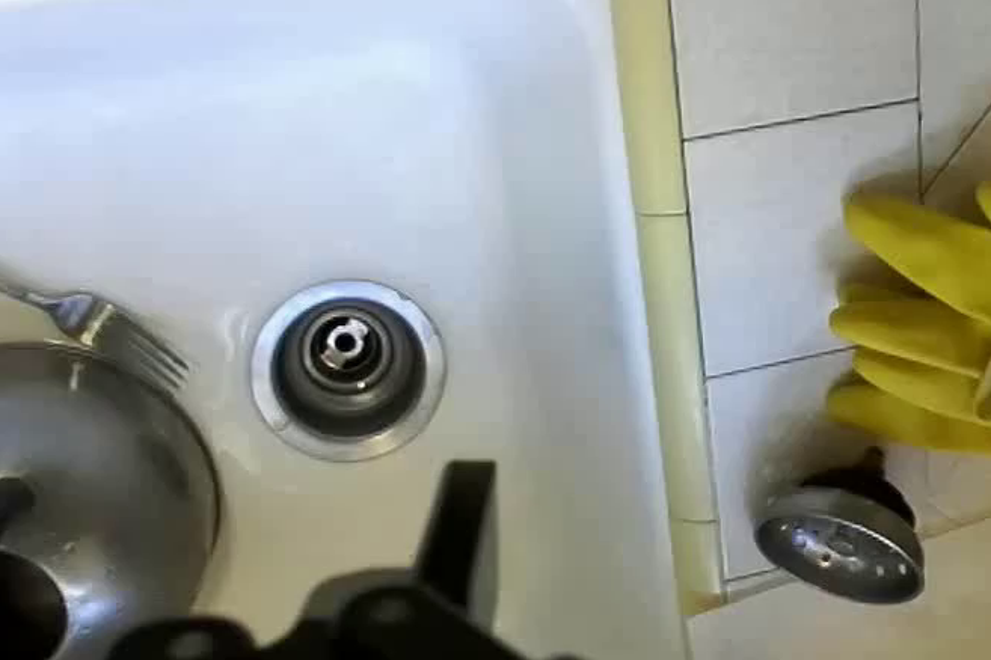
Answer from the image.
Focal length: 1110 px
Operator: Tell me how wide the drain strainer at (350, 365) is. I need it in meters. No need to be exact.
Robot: 0.11 meters.
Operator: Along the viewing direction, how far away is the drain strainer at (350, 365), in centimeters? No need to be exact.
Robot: 65 centimeters.
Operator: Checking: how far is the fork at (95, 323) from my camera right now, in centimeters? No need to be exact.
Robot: 59 centimeters.
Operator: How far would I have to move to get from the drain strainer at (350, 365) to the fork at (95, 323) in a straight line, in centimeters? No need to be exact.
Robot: 14 centimeters.
